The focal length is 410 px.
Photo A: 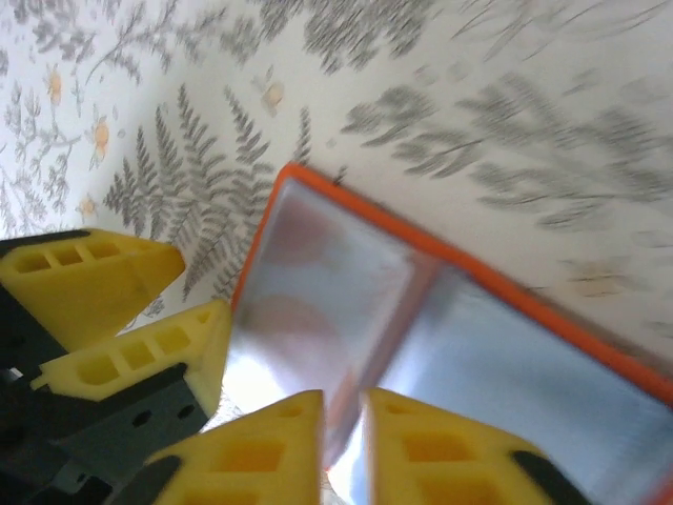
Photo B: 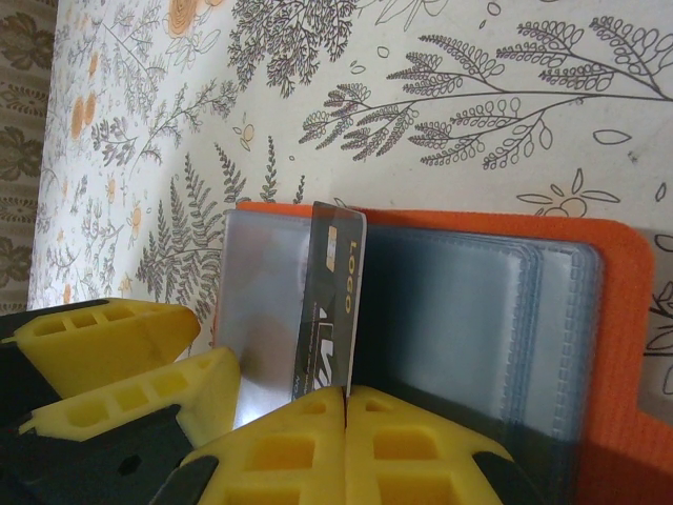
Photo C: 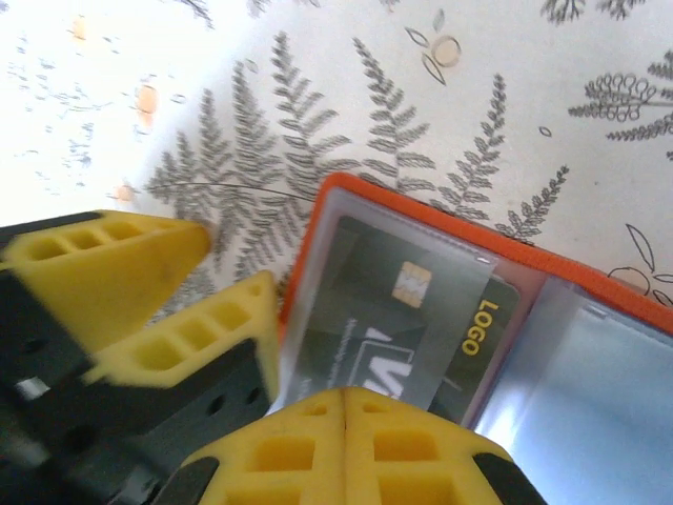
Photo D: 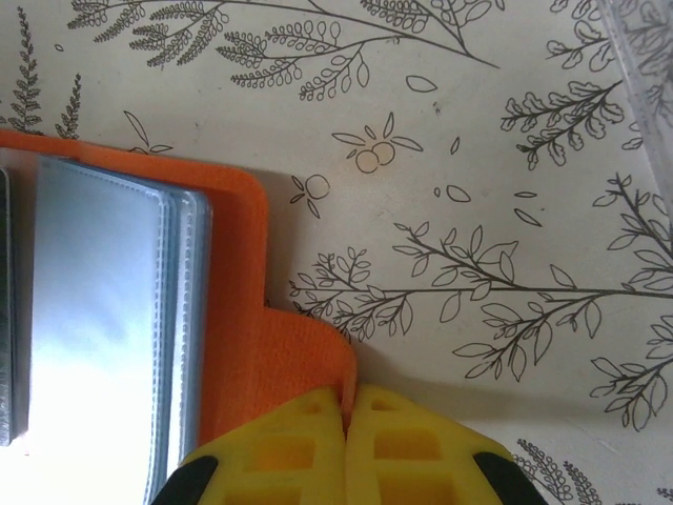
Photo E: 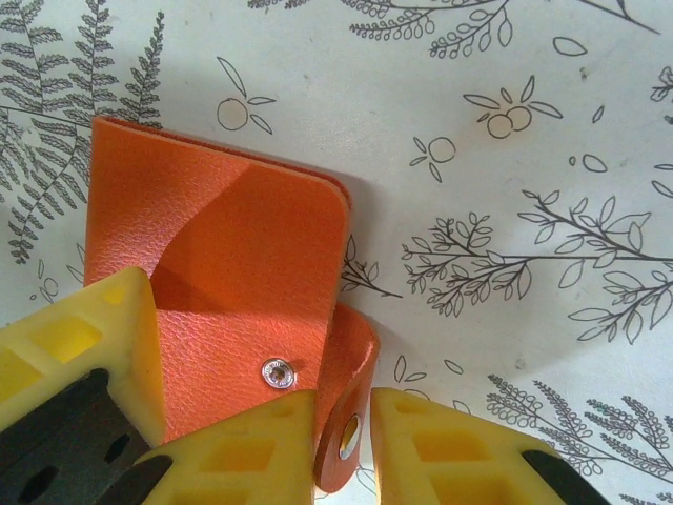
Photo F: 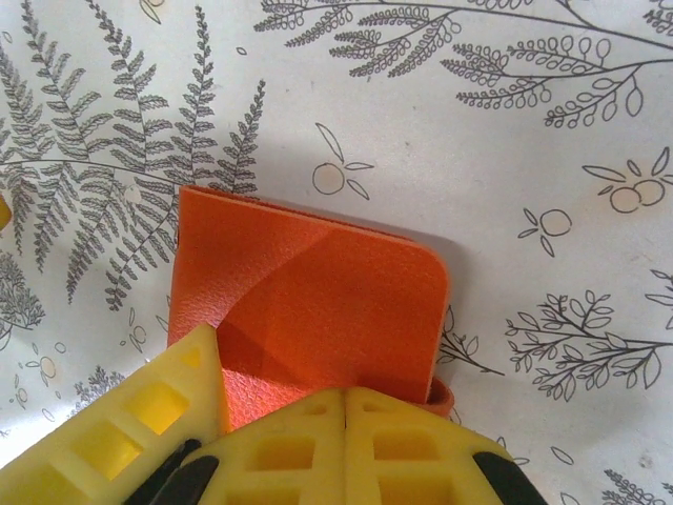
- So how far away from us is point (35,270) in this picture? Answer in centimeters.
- 15.6 cm
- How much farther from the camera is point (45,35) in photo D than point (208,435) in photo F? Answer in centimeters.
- 3.6 cm
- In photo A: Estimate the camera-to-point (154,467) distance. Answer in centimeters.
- 6.2 cm
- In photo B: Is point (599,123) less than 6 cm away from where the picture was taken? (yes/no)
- no
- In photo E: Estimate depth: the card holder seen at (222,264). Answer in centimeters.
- 10.7 cm
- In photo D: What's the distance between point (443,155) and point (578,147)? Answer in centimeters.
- 2.5 cm
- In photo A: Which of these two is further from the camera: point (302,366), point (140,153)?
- point (140,153)
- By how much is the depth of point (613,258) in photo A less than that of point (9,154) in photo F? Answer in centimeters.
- 4.2 cm
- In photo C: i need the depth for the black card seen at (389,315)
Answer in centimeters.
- 11.8 cm
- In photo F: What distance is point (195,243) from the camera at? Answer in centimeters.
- 10.8 cm
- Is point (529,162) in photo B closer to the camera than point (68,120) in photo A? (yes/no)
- yes
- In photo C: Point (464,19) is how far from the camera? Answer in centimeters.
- 10.6 cm
